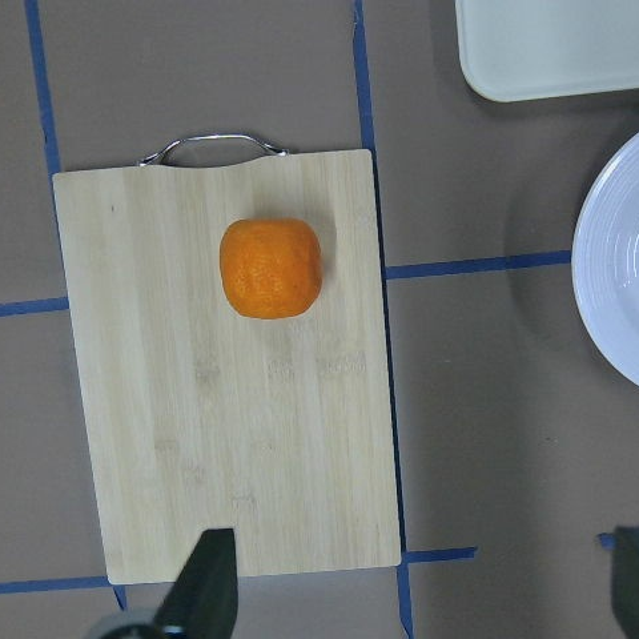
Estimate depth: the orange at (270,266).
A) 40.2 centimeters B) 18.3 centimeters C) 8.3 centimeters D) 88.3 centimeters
A
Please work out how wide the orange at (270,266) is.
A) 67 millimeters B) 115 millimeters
A
